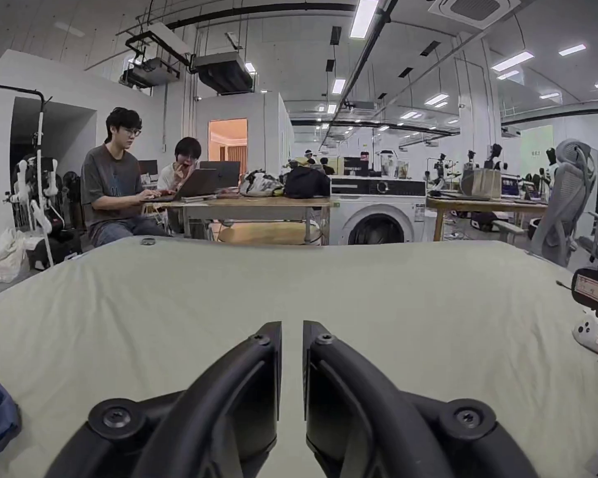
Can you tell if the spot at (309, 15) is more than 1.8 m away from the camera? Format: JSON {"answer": true}
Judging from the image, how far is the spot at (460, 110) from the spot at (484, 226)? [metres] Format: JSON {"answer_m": 4.04}
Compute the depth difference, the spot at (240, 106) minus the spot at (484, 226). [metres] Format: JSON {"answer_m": 2.08}
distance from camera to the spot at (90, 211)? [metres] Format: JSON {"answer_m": 1.04}
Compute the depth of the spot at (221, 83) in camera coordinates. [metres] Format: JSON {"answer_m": 4.59}
